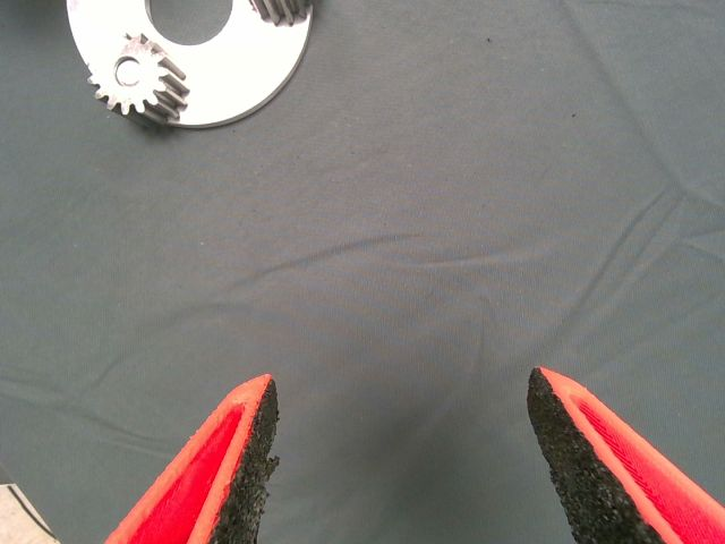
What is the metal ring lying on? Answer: Cloth
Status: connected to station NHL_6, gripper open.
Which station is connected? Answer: The connected station is NHL_6.
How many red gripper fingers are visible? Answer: There are two red gripper fingers.
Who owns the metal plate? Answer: Can't tell from a photo.
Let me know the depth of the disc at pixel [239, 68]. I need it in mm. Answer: 243 mm
